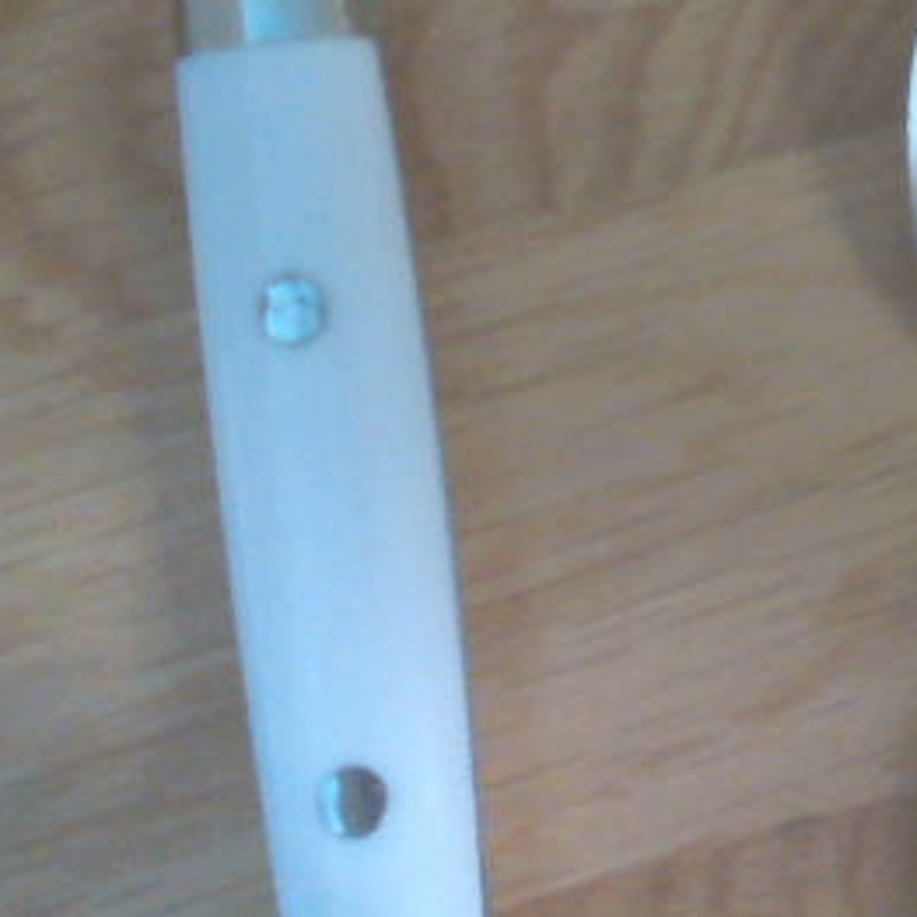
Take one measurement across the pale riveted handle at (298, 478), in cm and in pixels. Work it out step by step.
Physical size ~ 1.6 cm
Edge pixels: (218, 488), (444, 462)
Size in the image = sqrt((444 - 218)**2 + (488 - 462)**2) = 227 px
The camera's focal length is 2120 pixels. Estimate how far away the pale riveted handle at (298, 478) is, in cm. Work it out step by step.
Depth = focal length * physical size / size in the image = 2120 * 1.6 / 227 = 14.9 cm
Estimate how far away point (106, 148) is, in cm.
16.6
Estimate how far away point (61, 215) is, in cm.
16.6
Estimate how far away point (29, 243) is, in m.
0.166
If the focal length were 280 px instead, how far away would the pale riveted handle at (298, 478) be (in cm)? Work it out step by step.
Depth = focal length * physical size / size in the image = 280 * 1.6 / 227 = 2.0 cm
